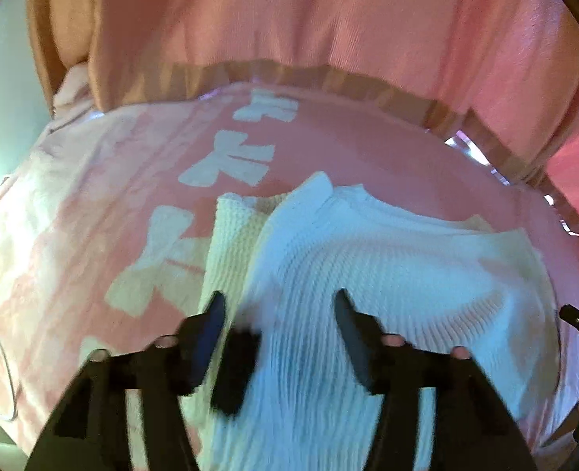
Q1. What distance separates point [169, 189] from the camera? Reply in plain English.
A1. Point [169, 189] appears at a camera distance of 23.5 centimetres.

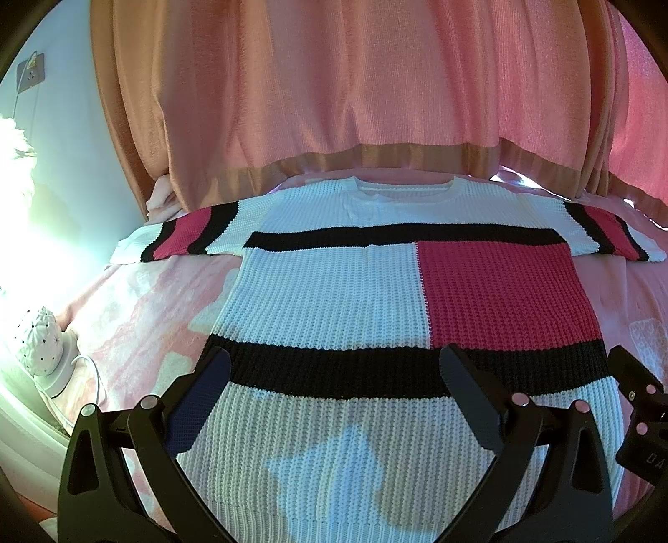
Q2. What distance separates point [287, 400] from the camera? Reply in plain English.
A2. Point [287, 400] appears at a camera distance of 18.9 centimetres.

